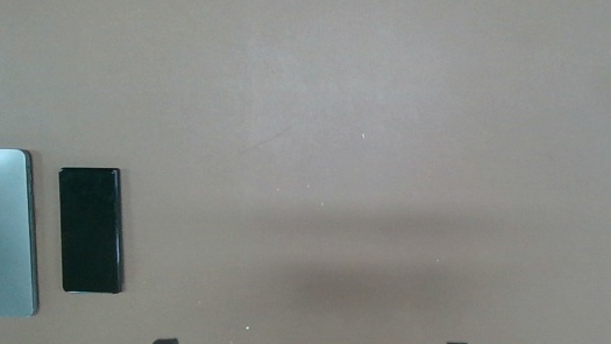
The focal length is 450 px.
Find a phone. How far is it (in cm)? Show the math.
Location: (90, 189)
Edge pixels: (89, 167), (92, 292)
Apparent size = √((92 - 89)² + (292 - 167)²) = 125 px
Physical size ≈ 15.8 cm
Distance = focal length × physical size / apparent size = 450 × 15.8 / 125 = 56.9 cm
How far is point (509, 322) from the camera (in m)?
0.572
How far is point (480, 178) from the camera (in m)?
0.554
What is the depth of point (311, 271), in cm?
56.7
